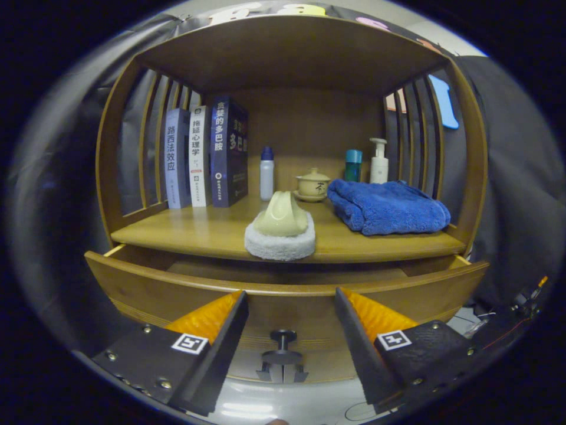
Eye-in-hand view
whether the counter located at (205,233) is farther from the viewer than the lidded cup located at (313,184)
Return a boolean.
false

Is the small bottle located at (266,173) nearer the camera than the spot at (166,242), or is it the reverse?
the spot at (166,242)

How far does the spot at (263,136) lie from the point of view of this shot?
approx. 0.494 metres

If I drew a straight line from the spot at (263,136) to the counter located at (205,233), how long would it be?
approx. 0.374 metres

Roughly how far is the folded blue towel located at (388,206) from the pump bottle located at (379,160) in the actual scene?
approx. 0.255 metres

